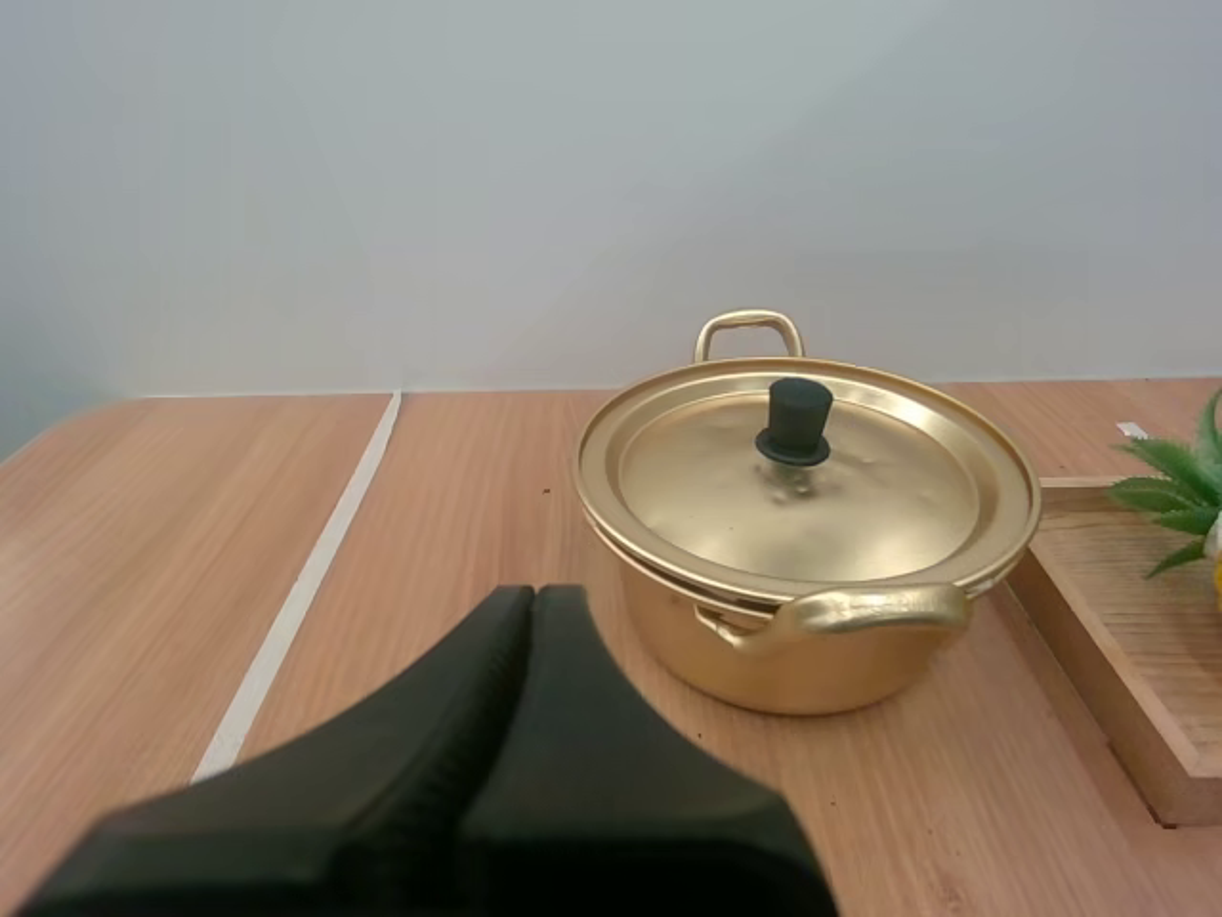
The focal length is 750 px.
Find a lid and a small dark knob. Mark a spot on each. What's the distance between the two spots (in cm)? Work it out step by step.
Lid: pixel (766, 478), depth ≈ 27.2 cm
Small dark knob: pixel (799, 402), depth ≈ 27.2 cm
Difference across the image ≈ 3.0 cm
Depth difference = 27.2 − 27.2 = 0.0 cm
Distance = √(difference across the image² + depth difference²) = √(3.0² + 0.0²) = 3.0 cm
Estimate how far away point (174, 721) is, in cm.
27.5
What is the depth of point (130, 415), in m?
0.484
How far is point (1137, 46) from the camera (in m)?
0.396
